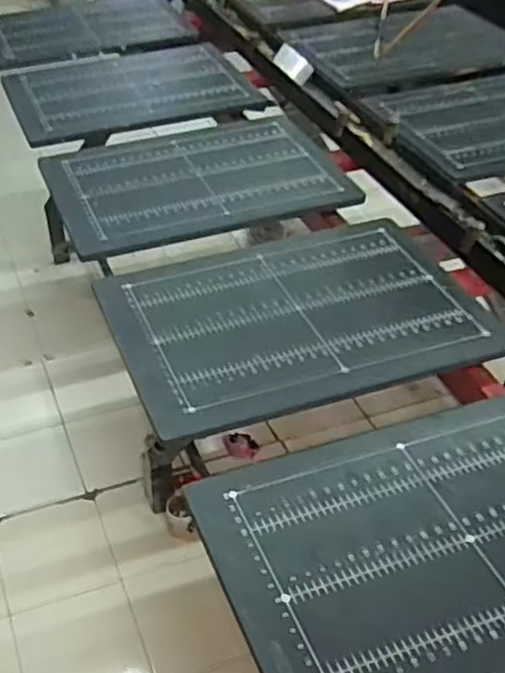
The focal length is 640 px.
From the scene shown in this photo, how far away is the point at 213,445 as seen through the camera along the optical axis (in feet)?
6.987

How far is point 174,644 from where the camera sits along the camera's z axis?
153.7cm

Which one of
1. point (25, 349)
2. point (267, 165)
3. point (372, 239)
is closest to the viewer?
point (372, 239)

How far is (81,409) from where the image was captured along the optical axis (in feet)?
7.066

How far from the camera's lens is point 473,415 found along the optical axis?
103.1 centimetres

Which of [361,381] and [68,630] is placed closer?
[361,381]

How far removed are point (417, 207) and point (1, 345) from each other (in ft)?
5.427

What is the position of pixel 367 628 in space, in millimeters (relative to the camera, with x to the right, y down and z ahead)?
(133, 336, 718)

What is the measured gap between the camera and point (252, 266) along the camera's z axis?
1.271 metres

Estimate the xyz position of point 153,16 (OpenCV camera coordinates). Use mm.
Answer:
(-347, -1026, 2353)

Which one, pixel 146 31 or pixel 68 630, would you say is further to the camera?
pixel 146 31

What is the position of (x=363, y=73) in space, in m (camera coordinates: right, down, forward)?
(0.295, -0.726, 2.112)

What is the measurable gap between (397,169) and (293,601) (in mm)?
1105

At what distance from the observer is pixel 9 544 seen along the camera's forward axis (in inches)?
68.19

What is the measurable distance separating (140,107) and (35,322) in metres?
1.067

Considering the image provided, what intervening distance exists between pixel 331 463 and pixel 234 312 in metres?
0.349

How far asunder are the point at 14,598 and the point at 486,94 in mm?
1878

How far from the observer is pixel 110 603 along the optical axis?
63.29 inches

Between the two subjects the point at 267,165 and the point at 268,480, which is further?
the point at 267,165

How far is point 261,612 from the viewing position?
714mm

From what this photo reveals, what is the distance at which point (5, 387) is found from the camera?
2.197 metres

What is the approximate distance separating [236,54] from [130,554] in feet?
4.838

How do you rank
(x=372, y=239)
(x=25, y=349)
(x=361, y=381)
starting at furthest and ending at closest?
(x=25, y=349), (x=372, y=239), (x=361, y=381)
